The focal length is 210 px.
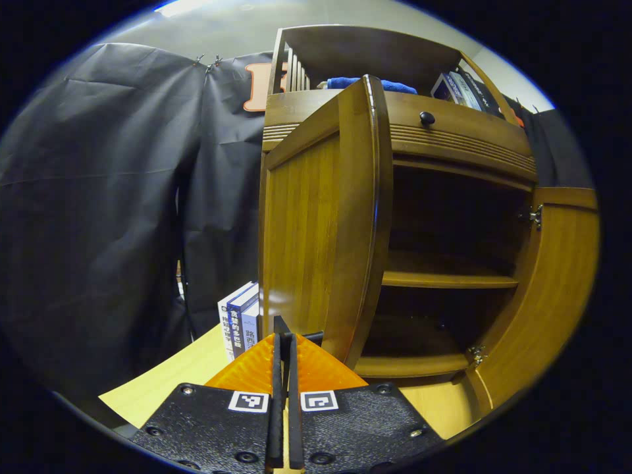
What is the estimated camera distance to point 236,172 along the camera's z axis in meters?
0.68

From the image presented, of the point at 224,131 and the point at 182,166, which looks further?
the point at 224,131

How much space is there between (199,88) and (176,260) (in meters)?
0.85

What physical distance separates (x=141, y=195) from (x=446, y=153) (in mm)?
726

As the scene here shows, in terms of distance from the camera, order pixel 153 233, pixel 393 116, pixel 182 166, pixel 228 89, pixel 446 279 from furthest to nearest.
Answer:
pixel 228 89 → pixel 182 166 → pixel 153 233 → pixel 446 279 → pixel 393 116

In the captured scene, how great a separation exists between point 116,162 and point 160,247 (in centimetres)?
34.5

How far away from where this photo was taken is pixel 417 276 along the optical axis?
0.34 meters

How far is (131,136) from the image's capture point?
375 millimetres

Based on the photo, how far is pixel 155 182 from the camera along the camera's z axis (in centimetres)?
47.1

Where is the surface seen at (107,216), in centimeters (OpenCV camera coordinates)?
(-55.2, -6.8, 35.3)

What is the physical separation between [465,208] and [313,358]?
662 millimetres

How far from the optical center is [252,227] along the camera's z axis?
0.75 meters

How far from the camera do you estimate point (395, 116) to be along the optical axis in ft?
0.89

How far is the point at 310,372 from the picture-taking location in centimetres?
8.7

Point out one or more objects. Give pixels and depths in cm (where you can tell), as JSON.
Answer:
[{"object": "black knob", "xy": [427, 118], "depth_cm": 24.7}, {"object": "shelf", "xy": [444, 280], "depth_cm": 32.0}, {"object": "blue cloth", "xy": [397, 88]}, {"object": "shoe cabinet", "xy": [457, 151]}]

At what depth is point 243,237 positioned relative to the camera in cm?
75.1

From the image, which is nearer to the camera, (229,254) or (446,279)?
(446,279)

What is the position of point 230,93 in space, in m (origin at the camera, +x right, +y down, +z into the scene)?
(-0.341, -0.725, 0.662)
